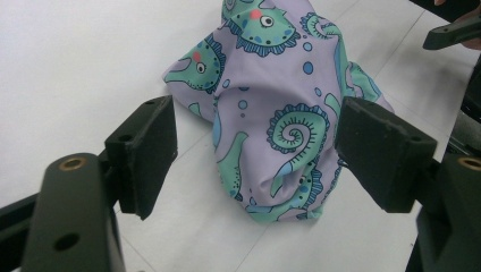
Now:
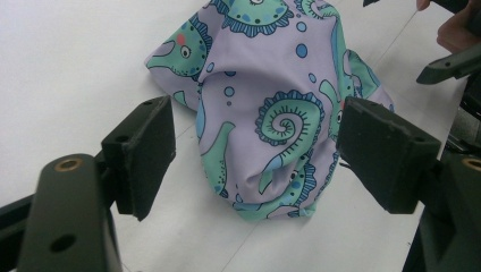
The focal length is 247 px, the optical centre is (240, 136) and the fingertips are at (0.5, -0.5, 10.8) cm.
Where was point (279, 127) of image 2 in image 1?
[289, 137]
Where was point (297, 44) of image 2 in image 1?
[304, 62]
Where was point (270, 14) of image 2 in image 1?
[279, 35]
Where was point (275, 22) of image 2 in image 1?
[284, 42]
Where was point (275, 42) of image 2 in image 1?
[284, 61]
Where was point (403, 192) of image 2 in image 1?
[400, 191]
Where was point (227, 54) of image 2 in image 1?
[241, 72]
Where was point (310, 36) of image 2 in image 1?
[315, 55]
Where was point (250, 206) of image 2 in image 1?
[262, 209]
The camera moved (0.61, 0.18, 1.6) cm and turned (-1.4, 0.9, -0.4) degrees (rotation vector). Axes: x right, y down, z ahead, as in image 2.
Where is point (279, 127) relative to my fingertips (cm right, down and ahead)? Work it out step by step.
Match in image 1: (289, 137)
Lens distortion: small
With the camera's turn undone = (289, 137) rotated by (1.4, -0.9, 0.4) degrees = (285, 131)
Disparity in x = 285 - 279 = 6 px, too small to triangulate
Estimated depth ~ 14.7 cm
Right of the camera = (x - centre x) * depth / focal length = (279 - 240) * 14.7 / 247 = 2.3 cm
Down from the camera = (y - centre y) * depth / focal length = (127 - 136) * 14.7 / 247 = -0.5 cm
From the fingertips = (right, down, depth) - fingertips = (2.3, -0.5, 14.7) - (0.5, -0.5, 10.8) = (1.8, 0.0, 3.9) cm
Would the fingertips close on that exact spot? no
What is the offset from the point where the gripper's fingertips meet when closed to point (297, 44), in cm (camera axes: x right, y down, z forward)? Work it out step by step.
Match in image 1: (304, 62)
Lens distortion: small
With the camera's turn undone = (304, 62) rotated by (1.4, -0.9, 0.4) degrees = (301, 56)
Disparity in y = 56 - 44 = 12 px
Pixels from centre = 56 - 136 = -80 px
Depth = (focal length * move down - pixels from centre * move ahead) / disparity = (247 * 0.18 - (-80) * 1.6) / 12 = (44.46 - (-128)) / 12 = 172.46 / 12 = 14.4 cm
Right of the camera = (x - centre x) * depth / focal length = (297 - 240) * 14.4 / 247 = 3.3 cm
Down from the camera = (y - centre y) * depth / focal length = (44 - 136) * 14.4 / 247 = -5.4 cm
From the fingertips = (right, down, depth) - fingertips = (3.3, -5.4, 14.4) - (0.5, -0.5, 10.8) = (2.8, -4.9, 3.6) cm
Would the fingertips close on that exact spot? no
